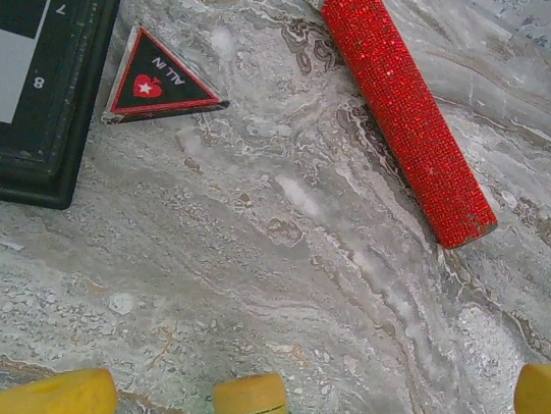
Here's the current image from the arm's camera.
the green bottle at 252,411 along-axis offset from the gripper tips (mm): 44
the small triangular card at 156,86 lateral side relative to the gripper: left
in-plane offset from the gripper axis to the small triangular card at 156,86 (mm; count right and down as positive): -86, -53
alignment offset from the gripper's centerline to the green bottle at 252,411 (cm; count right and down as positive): -2.4, 5.7
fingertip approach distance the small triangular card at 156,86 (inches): 6.4
